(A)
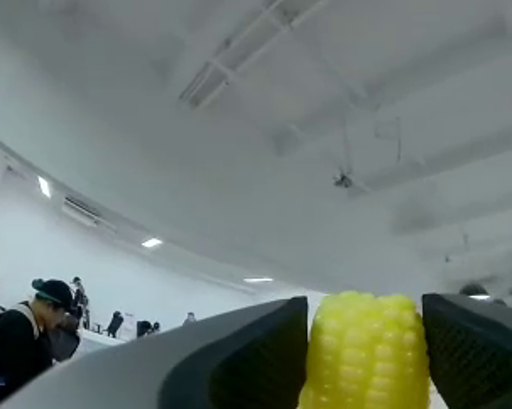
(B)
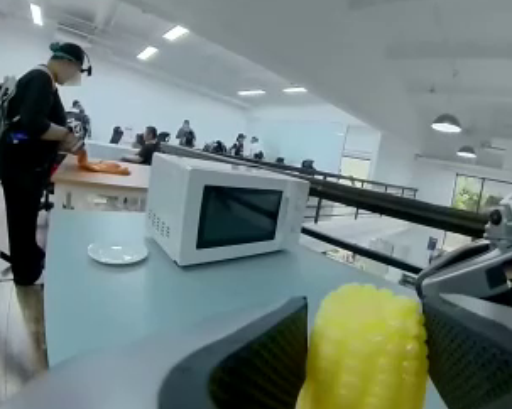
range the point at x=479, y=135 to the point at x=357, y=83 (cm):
351
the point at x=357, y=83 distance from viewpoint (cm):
397
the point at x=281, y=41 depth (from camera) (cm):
285
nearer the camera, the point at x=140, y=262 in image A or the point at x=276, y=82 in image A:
point at x=276, y=82 in image A
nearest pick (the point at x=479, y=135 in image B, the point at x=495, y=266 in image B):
point at x=495, y=266 in image B
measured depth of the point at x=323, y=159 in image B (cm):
555
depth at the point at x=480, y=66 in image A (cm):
135
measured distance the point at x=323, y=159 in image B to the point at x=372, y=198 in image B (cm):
493
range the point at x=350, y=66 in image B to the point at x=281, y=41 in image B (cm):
158
